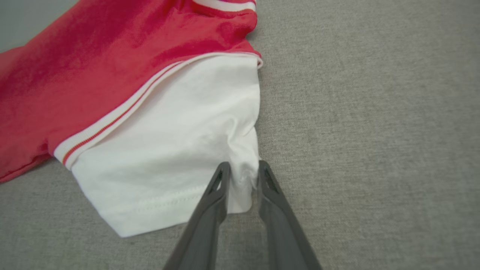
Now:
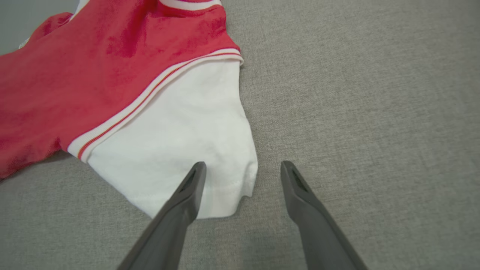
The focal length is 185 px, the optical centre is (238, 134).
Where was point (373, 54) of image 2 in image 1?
out of view
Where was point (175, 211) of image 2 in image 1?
on the gripper
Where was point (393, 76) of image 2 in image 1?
out of view
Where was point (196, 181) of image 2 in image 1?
on the gripper
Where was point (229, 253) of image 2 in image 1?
out of view
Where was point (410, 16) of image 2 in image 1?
out of view
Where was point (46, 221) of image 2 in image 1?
out of view
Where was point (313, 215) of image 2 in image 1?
on the gripper
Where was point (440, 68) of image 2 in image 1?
out of view
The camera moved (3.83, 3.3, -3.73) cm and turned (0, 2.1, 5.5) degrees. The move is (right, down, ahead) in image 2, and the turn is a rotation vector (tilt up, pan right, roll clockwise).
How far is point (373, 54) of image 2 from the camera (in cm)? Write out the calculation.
In image 1: out of view, so can't triangulate
Depth ≈ 13.5 cm
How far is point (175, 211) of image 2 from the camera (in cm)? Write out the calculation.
In image 1: it moves with the camera, so can't triangulate
Depth ≈ 7.1 cm
